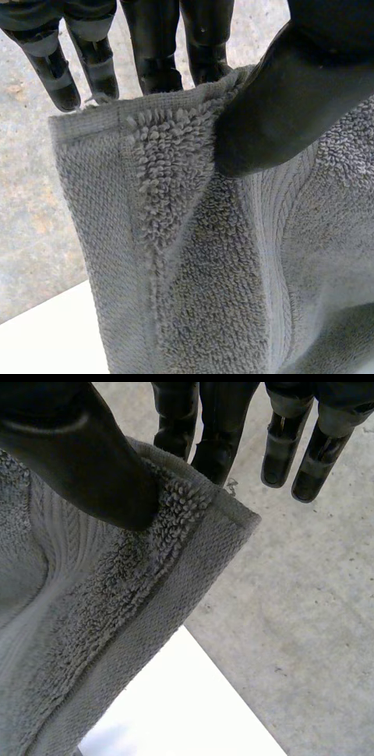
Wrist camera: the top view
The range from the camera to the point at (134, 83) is 681 mm.
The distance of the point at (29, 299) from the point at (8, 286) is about 48 mm.
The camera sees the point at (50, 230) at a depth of 629 mm.
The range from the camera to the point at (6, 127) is 586 mm.
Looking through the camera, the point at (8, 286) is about 604 mm away.
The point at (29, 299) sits 620 mm from the camera.
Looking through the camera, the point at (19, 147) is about 596 mm away.
